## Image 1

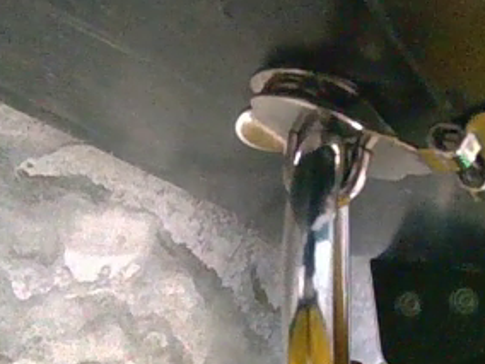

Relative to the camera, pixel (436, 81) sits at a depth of 6.5 cm.
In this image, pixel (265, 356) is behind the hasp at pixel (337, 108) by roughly 12.6 cm.
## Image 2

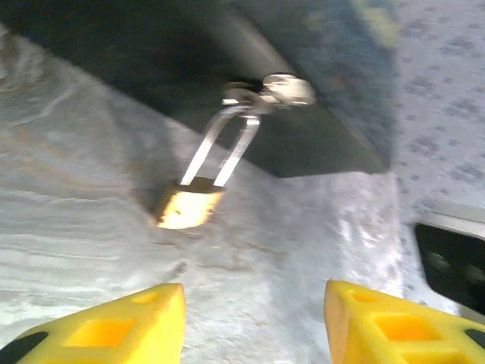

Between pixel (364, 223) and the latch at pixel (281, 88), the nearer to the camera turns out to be the latch at pixel (281, 88).
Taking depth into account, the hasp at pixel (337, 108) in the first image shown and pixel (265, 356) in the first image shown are 13.9 cm apart.
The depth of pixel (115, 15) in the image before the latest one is 7.0 cm.
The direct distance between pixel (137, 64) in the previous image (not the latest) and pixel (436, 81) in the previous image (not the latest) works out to 3.5 cm.
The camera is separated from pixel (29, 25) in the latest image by 11.8 cm.
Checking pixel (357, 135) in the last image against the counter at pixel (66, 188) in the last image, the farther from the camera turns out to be pixel (357, 135) in the last image.
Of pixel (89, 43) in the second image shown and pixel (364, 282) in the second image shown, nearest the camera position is pixel (89, 43) in the second image shown.
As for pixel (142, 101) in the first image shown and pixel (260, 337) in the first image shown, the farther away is pixel (260, 337) in the first image shown.
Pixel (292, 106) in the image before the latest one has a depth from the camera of 7.1 cm.
